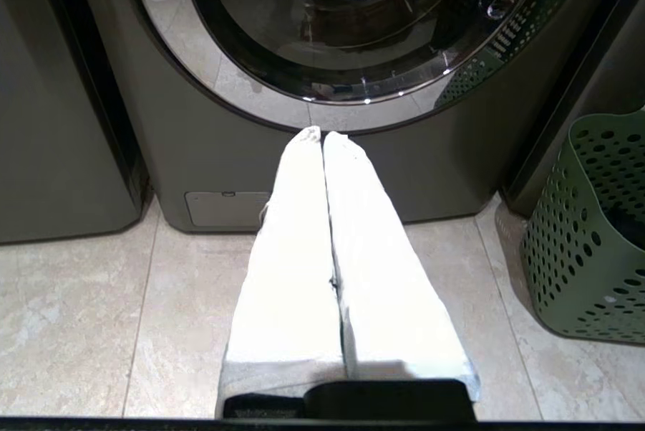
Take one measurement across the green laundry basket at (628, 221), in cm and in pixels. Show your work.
Actual span ≈ 37.0 cm
Endpoints: (628, 114), (628, 342)
Apparent span = 342 - 114 = 228 px
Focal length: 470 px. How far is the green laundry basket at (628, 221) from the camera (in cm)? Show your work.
Depth = focal length × actual span / apparent span = 470 × 37.0 / 228 = 76.3 cm
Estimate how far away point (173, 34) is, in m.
0.589
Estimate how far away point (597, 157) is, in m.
0.781
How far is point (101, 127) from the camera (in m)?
0.766
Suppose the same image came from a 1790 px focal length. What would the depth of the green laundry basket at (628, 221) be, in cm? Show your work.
Depth = focal length × actual span / apparent span = 1790 × 37.0 / 228 = 290.5 cm
